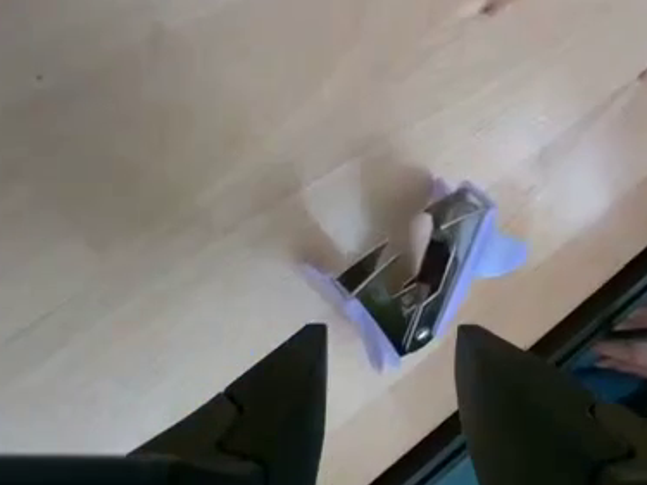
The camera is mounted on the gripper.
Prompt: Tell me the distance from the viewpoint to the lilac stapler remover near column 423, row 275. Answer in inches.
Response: 5.8

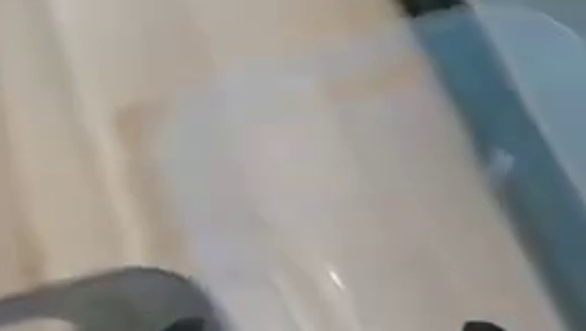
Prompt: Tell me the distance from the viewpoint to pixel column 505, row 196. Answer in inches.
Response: 11.4

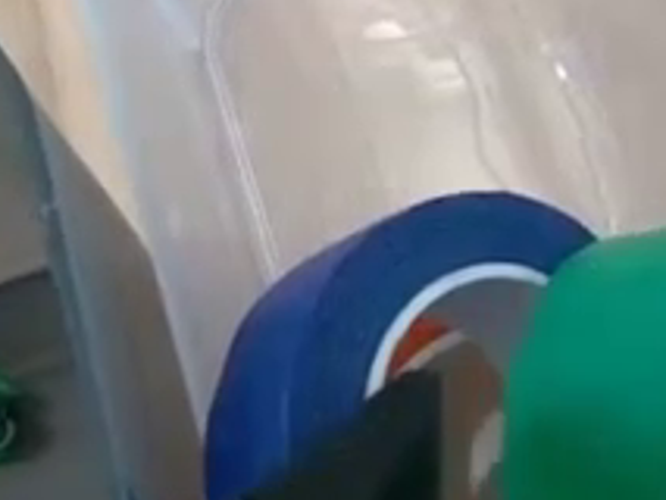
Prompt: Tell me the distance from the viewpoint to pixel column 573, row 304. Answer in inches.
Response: 4.5

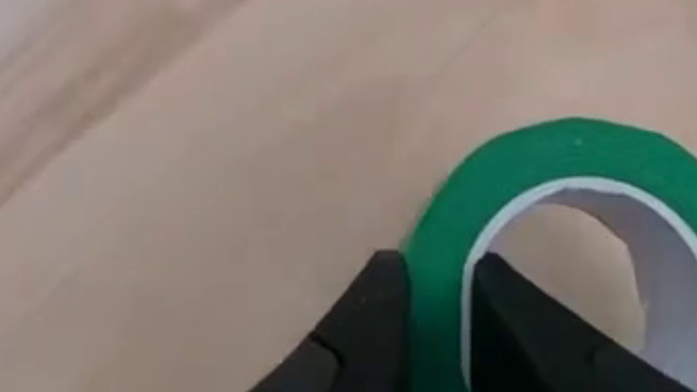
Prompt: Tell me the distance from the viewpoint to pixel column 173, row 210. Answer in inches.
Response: 6.1

